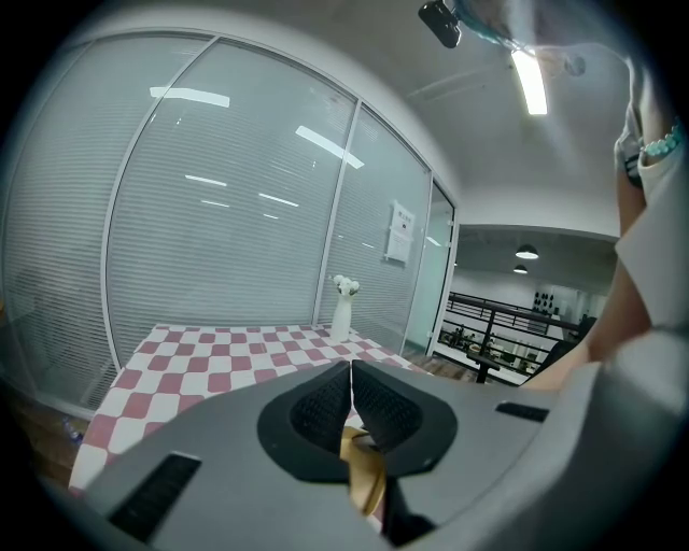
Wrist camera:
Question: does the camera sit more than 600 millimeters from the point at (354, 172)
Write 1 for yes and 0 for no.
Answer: 1

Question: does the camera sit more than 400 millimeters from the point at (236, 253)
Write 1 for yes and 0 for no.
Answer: 1

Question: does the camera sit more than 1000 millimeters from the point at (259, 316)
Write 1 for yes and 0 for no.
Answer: 0

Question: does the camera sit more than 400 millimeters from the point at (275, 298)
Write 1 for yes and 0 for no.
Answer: 1

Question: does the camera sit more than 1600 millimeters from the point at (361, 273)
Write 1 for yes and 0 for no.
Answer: 0

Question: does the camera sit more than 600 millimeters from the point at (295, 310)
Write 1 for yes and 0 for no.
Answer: 1

